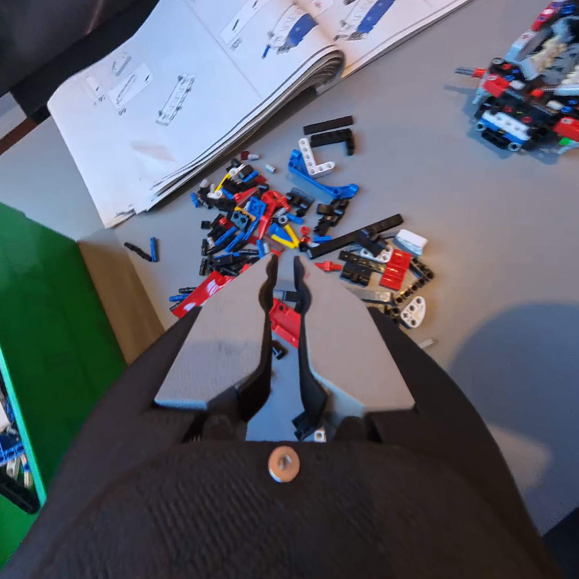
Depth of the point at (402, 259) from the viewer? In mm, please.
About 219 mm.
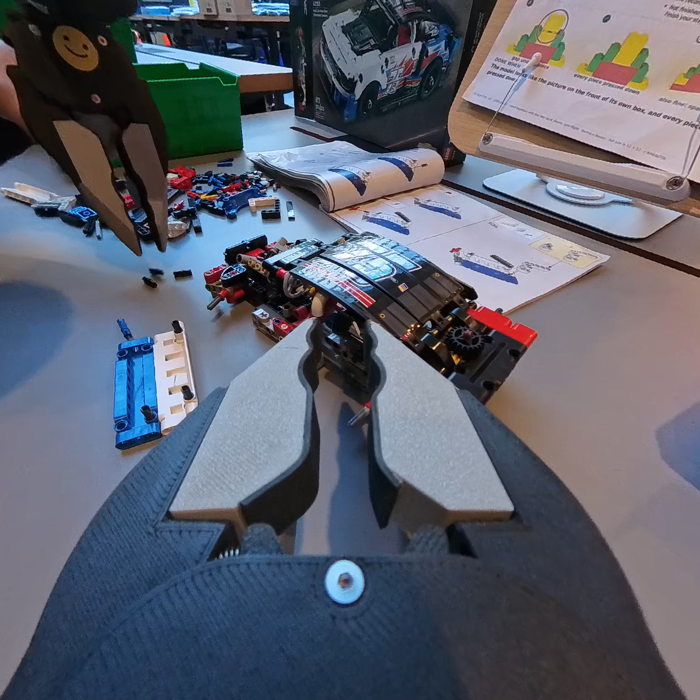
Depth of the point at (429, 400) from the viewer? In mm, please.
About 92 mm.
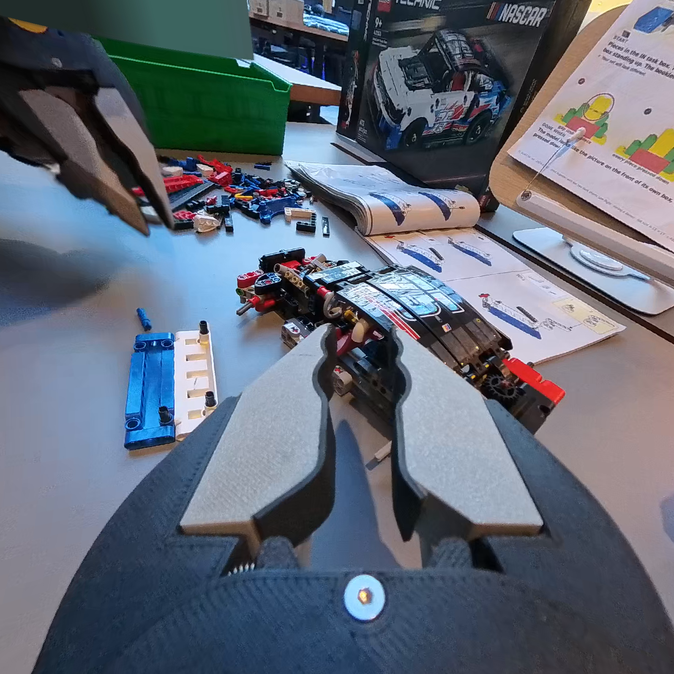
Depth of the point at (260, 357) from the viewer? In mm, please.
About 256 mm.
